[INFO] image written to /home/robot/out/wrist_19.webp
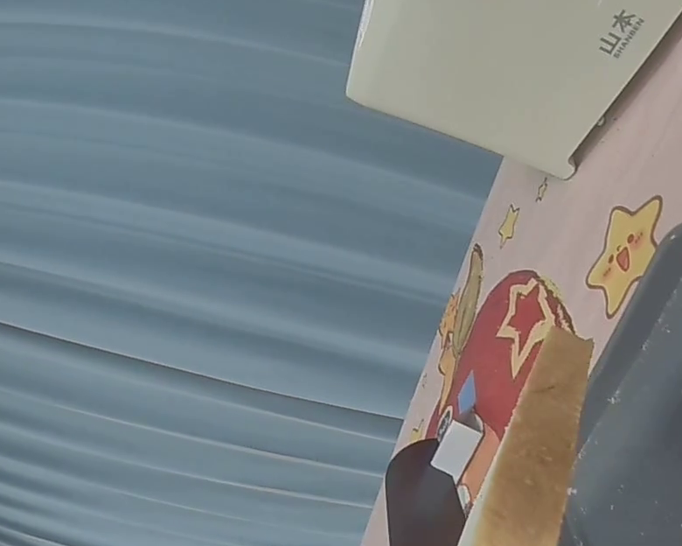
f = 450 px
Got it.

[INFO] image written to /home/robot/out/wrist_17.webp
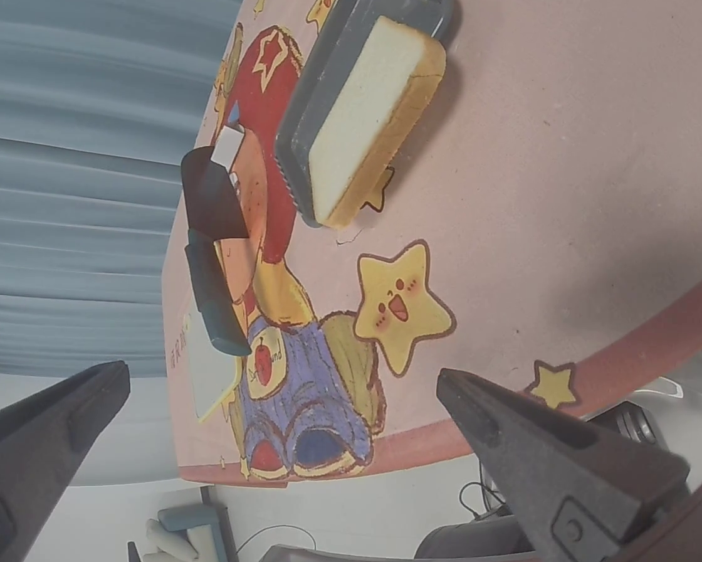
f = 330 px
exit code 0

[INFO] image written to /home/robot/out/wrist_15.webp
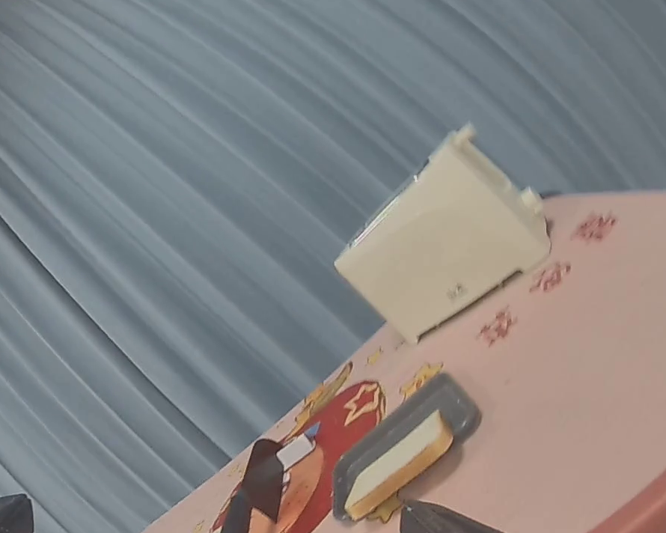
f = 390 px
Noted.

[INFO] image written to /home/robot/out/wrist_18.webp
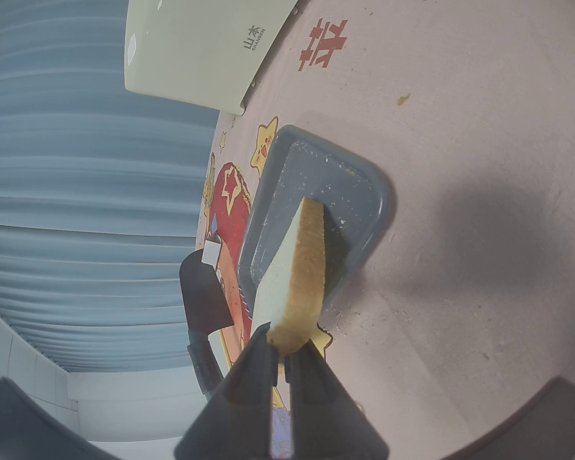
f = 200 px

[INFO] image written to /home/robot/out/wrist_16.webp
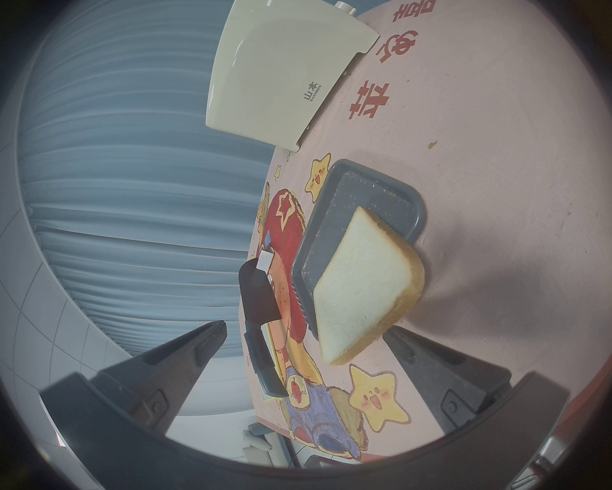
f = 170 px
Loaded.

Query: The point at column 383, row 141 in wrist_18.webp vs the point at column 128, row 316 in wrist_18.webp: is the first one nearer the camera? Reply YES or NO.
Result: YES
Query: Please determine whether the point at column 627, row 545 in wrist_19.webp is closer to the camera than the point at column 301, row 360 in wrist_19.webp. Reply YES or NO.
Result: YES
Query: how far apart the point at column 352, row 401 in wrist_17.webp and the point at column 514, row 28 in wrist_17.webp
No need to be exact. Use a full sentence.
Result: The vector from the point at column 352, row 401 in wrist_17.webp to the point at column 514, row 28 in wrist_17.webp has a length of 20 cm.
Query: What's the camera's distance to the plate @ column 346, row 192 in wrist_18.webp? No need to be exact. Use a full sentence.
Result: The plate @ column 346, row 192 in wrist_18.webp has a depth from the camera of 10 cm.
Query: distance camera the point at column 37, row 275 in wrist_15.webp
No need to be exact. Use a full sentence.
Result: Looking through the camera, the point at column 37, row 275 in wrist_15.webp is about 121 cm away.
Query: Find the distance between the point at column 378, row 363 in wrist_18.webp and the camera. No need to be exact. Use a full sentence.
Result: From the lens, the point at column 378, row 363 in wrist_18.webp is about 8 cm away.
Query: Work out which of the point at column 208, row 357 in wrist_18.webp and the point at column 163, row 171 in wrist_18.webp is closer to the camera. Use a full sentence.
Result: Of the point at column 208, row 357 in wrist_18.webp and the point at column 163, row 171 in wrist_18.webp, the lower depth value goes to the point at column 208, row 357 in wrist_18.webp.
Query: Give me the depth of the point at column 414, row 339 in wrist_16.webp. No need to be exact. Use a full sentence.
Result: The distance from the camera to the point at column 414, row 339 in wrist_16.webp is 7 cm.
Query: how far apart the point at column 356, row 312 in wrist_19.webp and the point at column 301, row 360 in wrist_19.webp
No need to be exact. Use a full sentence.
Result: distance from the point at column 356, row 312 in wrist_19.webp to the point at column 301, row 360 in wrist_19.webp is roughly 20 cm
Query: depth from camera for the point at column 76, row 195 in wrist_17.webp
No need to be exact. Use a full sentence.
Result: The z-distance from the camera to the point at column 76, row 195 in wrist_17.webp is 97 cm.
